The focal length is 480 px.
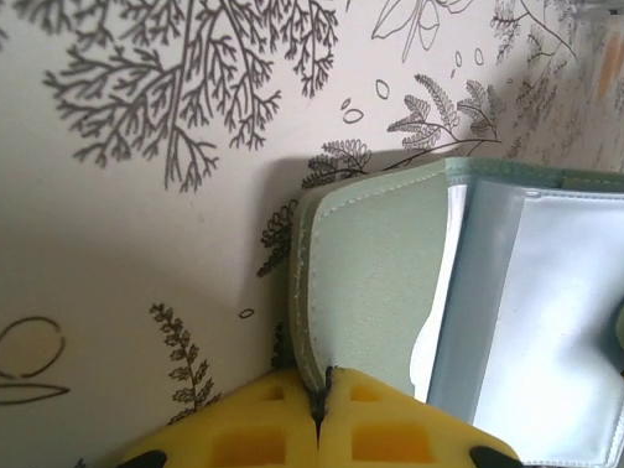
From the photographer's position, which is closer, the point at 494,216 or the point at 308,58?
the point at 308,58

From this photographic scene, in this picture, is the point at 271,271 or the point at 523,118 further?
the point at 523,118

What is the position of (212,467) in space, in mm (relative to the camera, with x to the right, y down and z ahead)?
(-13, 30, 63)

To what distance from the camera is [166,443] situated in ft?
0.215

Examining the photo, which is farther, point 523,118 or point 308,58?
point 523,118

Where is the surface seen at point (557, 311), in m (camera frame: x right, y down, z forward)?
(0.067, 0.021, 0.132)

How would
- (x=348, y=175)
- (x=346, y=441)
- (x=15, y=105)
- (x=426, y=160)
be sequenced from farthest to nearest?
(x=426, y=160)
(x=348, y=175)
(x=346, y=441)
(x=15, y=105)

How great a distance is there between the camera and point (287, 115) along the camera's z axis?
0.073 meters

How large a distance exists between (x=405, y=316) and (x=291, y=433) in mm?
52

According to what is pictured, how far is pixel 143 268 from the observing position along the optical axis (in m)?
0.060

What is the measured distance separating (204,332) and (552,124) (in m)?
0.188

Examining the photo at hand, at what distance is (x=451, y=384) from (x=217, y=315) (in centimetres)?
8.9

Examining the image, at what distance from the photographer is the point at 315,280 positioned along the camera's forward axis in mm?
82

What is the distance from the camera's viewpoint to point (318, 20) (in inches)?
2.87

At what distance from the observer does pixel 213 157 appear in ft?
0.211

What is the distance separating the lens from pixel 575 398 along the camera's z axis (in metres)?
0.144

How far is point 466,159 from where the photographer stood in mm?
117

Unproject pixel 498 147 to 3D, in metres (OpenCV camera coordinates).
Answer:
(0.061, -0.028, 0.156)

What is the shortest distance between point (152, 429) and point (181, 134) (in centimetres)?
4.2

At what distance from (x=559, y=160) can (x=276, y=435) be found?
8.55 inches

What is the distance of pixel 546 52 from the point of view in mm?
171

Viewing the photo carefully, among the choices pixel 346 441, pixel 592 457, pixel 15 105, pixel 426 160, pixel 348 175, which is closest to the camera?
pixel 15 105
